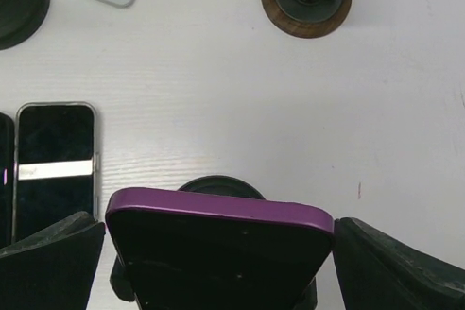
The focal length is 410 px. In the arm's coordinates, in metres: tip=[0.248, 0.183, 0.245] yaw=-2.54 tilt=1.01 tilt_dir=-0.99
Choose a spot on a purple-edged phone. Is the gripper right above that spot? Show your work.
Purple-edged phone: pixel (223, 254)
Where the gripper would land: (214, 221)
Gap right in the image ~ 0.003 m
Gap up in the image ~ -0.010 m
Image right, in the arm's axes = (cos(yaw), sin(yaw)) = (cos(-2.54), sin(-2.54)) = (-0.824, -0.566)
Image up, in the arm's axes = (-sin(yaw), cos(yaw)) = (0.566, -0.824)
Move = gap right * image right + gap up * image up = 0.003 * (-0.824, -0.566) + (-0.010) * (0.566, -0.824) = (-0.008, 0.007) m
Target = tip + move = (0.248, 0.183) + (-0.008, 0.007) = (0.240, 0.190) m
Length of the move = sqrt((-0.008)**2 + 0.007**2) = 0.011 m
Lined up (within 0.02 m)? 0.011 < 0.02, so yes
